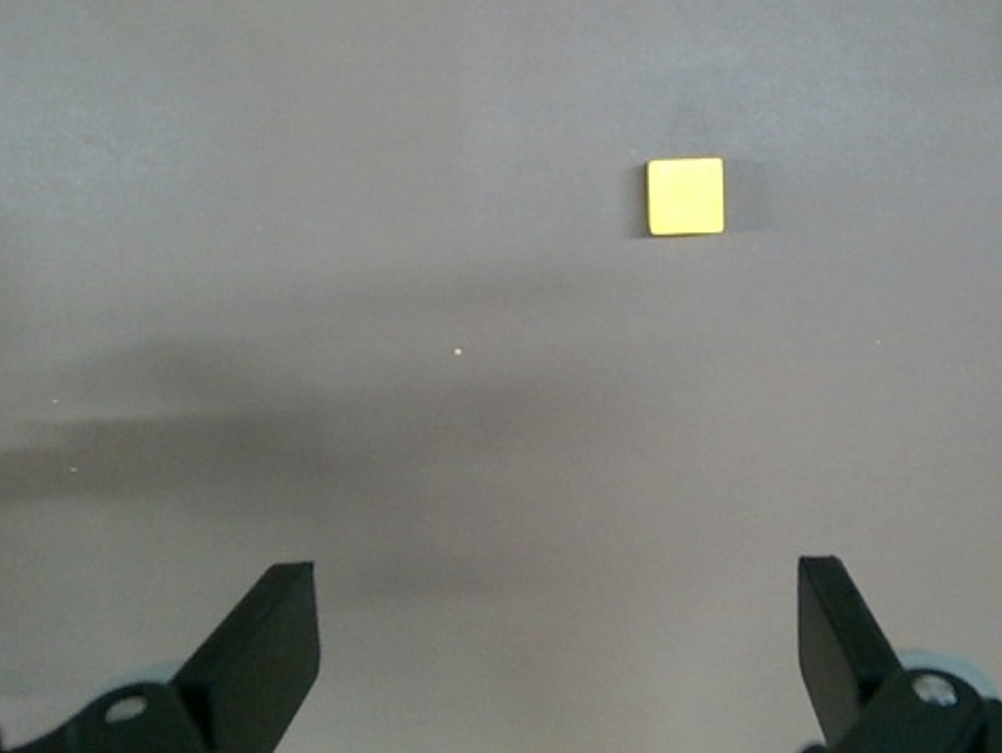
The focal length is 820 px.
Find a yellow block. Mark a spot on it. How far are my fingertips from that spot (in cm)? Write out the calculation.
Where the fingertips would meet: at (558, 574), depth ~ 16.4 cm
Yellow block: at (683, 187), depth ~ 55.5 cm
Forward = object depth - fingertip depth = 55.5 - 16.4 = 39.1 cm
Right of the fingertips ~ 5.9 cm
Down from the fingertips ~ -12.0 cm
Total distance = sqrt(forward**2 + right**2 + down**2) = sqrt(39.1**2 + 5.9**2 + (-12.0)**2) = 41.3 cm
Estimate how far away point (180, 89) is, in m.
0.586
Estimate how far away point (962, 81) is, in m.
0.575
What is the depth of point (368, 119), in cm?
58.7
